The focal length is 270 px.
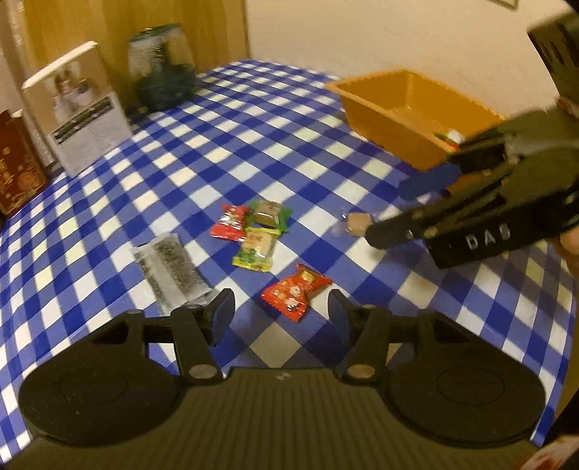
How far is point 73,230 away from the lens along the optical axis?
26.6 centimetres

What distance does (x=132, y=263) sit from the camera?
9.24 inches

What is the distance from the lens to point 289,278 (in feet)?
0.665

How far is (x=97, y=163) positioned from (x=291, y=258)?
0.357 meters

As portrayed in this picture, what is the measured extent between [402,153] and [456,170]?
0.145 meters

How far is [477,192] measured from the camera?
4.15 inches

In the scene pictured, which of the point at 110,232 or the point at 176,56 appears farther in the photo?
the point at 176,56

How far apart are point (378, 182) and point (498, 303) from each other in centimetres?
18.1

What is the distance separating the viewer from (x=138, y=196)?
29.6cm

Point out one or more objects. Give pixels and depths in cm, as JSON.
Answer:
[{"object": "red candy packet", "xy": [296, 291], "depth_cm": 19.3}, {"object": "brown cube", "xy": [356, 222], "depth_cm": 23.7}]

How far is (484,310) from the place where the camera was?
6.95 inches

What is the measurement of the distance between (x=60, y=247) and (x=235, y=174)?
241 mm

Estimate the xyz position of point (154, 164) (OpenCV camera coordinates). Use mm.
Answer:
(-175, -89, 335)

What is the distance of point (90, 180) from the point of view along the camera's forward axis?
1.082 ft

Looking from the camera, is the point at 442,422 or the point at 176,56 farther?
the point at 176,56

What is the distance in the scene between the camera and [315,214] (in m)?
0.259

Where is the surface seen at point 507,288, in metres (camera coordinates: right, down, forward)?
(0.214, 0.057, 0.184)

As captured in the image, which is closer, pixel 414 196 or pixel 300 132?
pixel 414 196
